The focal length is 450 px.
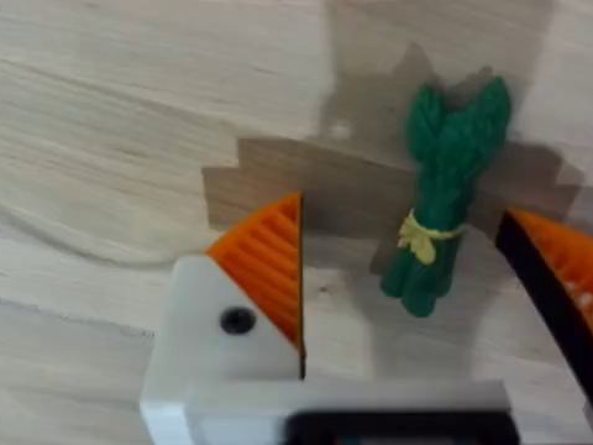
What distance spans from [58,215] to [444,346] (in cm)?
19.2

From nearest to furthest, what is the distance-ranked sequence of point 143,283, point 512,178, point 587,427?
1. point 512,178
2. point 143,283
3. point 587,427

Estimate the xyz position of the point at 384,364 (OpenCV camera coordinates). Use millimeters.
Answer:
(46, 73, 231)

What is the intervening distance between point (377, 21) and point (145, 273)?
14.8 cm

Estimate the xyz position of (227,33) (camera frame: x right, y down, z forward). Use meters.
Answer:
(-0.025, -0.067, 0.162)

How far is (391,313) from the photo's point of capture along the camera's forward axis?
0.710 ft

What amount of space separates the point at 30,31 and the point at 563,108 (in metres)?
0.20

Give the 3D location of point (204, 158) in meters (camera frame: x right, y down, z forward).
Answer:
(-0.038, -0.026, 0.184)

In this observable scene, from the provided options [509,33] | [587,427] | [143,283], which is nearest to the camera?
[509,33]

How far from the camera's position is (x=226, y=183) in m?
0.19

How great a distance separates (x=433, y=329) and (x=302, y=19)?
0.15m

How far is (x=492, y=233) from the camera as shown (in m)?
0.19

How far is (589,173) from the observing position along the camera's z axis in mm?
178

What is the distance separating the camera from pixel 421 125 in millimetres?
162

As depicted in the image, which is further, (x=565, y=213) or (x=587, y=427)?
(x=587, y=427)

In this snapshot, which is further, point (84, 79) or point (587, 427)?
point (587, 427)

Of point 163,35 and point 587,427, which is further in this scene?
point 587,427

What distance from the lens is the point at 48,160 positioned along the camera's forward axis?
0.19m

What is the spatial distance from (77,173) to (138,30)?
0.07 meters

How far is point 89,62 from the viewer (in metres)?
0.17

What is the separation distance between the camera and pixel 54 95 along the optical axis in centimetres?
17.5

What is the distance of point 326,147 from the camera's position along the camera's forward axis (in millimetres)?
179

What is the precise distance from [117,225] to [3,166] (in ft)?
0.17
